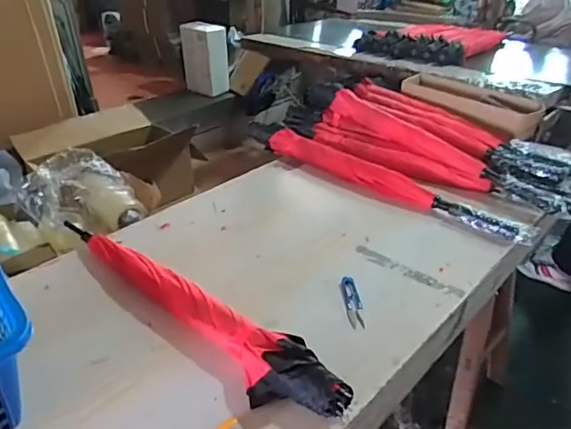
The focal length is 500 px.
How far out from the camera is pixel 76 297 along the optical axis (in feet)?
2.735

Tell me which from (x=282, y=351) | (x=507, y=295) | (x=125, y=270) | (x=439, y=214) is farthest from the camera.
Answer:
(x=507, y=295)

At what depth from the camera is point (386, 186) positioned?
1.145m

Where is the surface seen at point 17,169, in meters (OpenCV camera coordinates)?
(-0.945, -0.155, 1.776)

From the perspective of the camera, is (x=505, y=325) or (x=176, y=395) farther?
(x=505, y=325)

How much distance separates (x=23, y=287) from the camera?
2.801 feet

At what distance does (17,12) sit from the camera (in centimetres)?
183.8

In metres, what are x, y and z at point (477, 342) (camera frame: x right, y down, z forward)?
(0.501, 0.332, 1.291)

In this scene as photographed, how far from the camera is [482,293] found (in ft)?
3.014

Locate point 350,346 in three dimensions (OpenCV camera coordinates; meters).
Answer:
(0.097, 0.198, 0.741)

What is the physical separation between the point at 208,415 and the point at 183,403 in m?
0.042

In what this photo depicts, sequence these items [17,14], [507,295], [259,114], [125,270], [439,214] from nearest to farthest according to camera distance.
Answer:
[125,270], [439,214], [507,295], [17,14], [259,114]

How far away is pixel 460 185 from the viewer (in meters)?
1.124

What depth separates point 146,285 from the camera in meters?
0.794

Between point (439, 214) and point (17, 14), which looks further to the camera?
point (17, 14)

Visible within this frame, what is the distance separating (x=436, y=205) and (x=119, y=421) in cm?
74.5

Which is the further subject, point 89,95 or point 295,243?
point 89,95

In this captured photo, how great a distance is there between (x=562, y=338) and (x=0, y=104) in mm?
2150

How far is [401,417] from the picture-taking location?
55.74 inches

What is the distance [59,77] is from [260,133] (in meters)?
1.086

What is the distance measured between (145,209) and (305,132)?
1.672 feet

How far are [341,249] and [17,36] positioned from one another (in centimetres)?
159.6

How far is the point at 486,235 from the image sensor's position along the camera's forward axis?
998 millimetres
